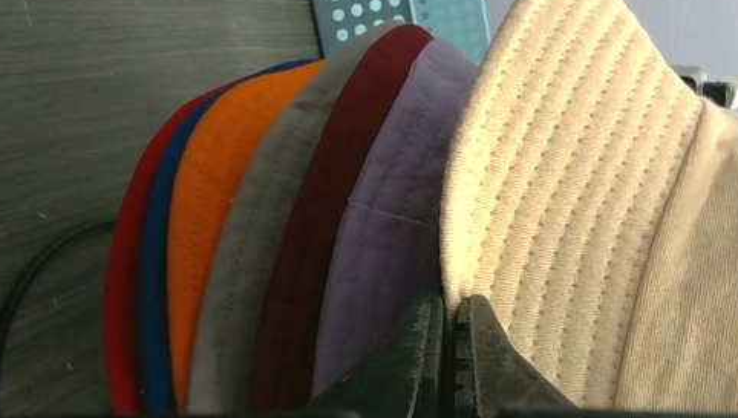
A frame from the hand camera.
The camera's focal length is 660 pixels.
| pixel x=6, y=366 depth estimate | 26.3 centimetres. |
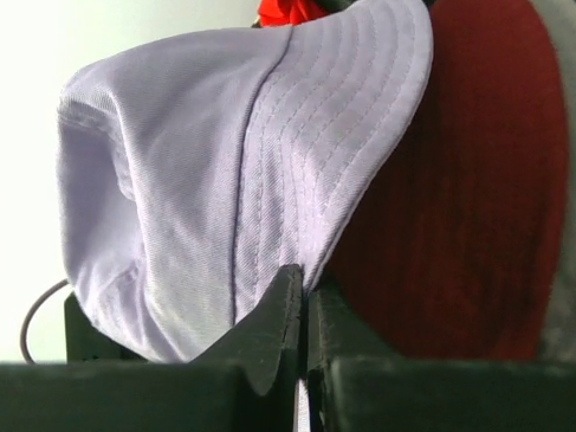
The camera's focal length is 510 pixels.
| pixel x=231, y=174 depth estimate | 16.3 centimetres. |
